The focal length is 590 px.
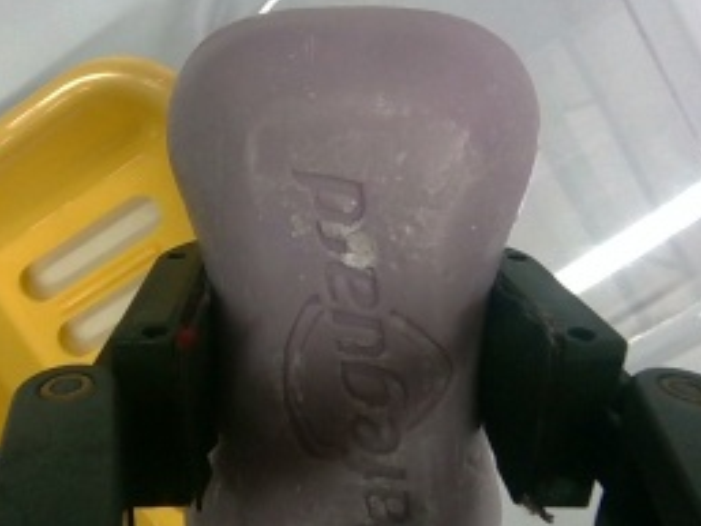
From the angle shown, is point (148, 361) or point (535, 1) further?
point (535, 1)

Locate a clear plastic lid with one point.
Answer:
[664, 148]

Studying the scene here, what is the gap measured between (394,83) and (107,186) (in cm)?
9.8

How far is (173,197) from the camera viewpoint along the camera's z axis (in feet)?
0.46

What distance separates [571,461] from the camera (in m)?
0.07

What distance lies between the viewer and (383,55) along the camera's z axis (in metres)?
0.07

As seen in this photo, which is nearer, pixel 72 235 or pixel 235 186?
pixel 235 186

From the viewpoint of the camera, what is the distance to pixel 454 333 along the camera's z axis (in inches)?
2.93

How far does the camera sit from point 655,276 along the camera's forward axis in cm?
16.1

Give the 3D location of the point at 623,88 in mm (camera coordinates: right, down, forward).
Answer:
(65, -42, 151)

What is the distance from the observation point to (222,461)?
7.9 centimetres

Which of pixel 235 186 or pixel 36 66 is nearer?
pixel 235 186

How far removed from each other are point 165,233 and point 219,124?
0.08 meters

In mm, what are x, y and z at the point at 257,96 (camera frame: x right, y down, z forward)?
(-11, -19, 66)

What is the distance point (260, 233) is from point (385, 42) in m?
0.03

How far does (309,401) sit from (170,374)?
1.7 cm

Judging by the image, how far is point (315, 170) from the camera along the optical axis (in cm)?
6.7

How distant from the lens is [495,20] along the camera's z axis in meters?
0.15
